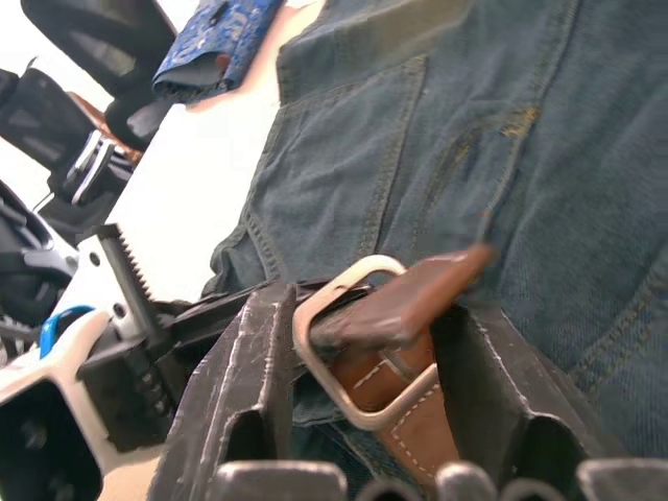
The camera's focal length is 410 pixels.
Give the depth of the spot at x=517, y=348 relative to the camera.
approx. 6.8 centimetres
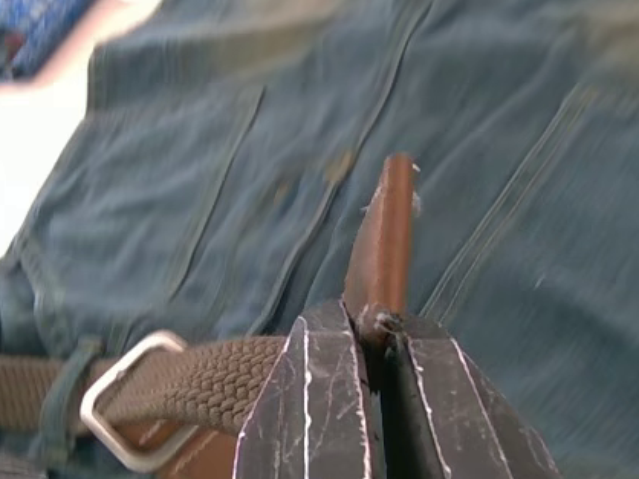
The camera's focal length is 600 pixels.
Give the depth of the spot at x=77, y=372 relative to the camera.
approx. 25.4 centimetres
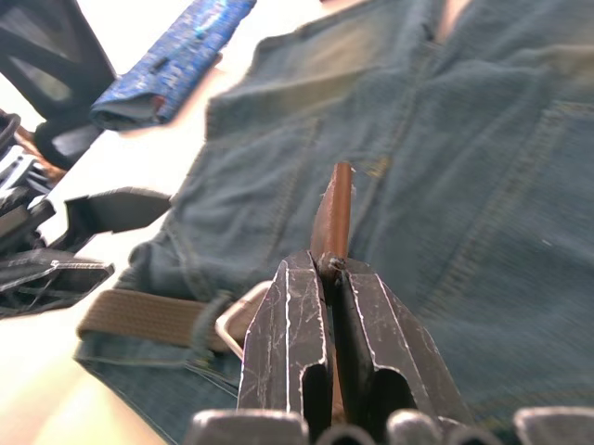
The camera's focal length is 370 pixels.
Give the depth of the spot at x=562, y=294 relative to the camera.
approx. 15.8 centimetres
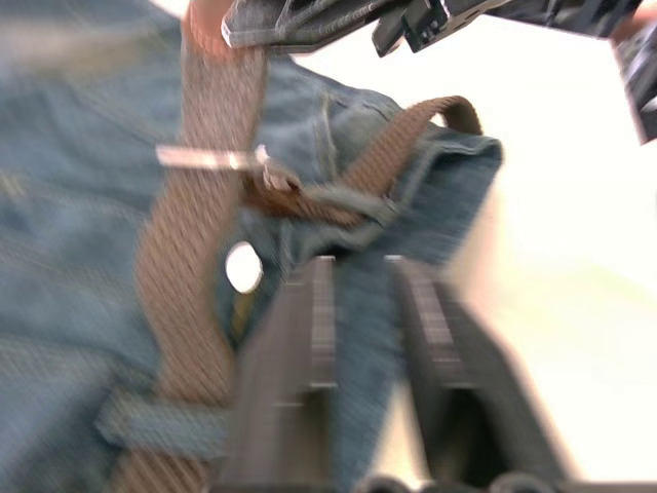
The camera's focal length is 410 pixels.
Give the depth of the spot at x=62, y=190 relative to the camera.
approx. 20.1 centimetres
